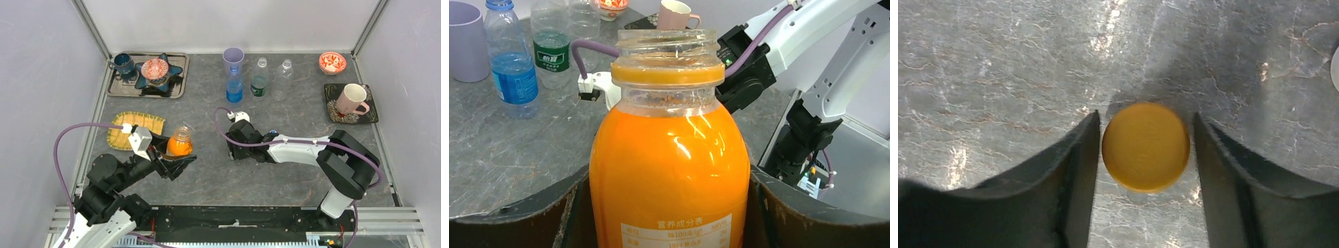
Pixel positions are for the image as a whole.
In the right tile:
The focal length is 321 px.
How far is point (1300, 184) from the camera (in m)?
0.070
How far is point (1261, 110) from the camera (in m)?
0.146
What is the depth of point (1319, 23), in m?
0.134
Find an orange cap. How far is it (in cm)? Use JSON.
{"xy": [1146, 146], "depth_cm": 13.9}
